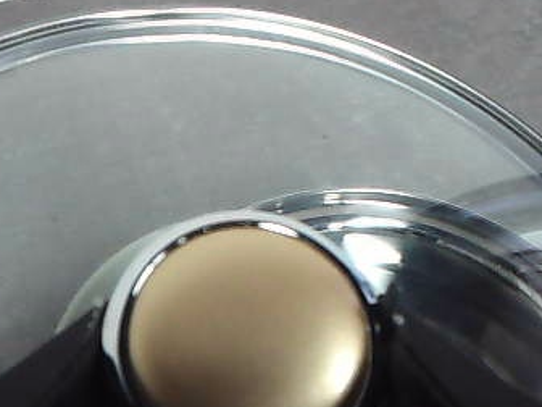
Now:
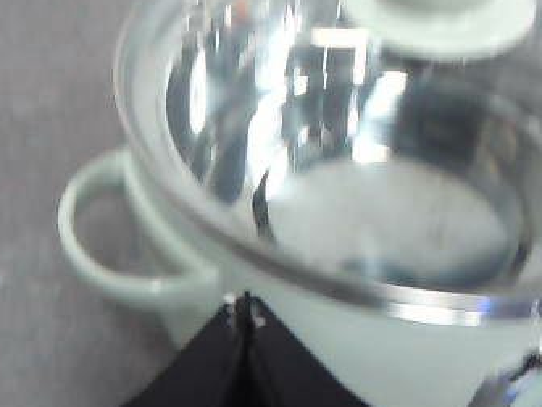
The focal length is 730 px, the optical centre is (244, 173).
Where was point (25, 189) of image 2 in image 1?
out of view
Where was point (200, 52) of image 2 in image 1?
hidden
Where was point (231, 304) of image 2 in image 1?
on the gripper
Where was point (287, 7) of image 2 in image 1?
hidden
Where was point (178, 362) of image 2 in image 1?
on the gripper
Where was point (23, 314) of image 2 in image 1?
out of view
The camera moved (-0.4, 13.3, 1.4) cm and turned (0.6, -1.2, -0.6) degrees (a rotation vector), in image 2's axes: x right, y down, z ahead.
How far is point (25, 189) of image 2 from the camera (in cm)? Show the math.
In image 1: out of view, so can't triangulate
Estimated depth ~ 43.3 cm
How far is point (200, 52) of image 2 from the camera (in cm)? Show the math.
In image 1: hidden, so can't triangulate
Estimated depth ~ 33.4 cm
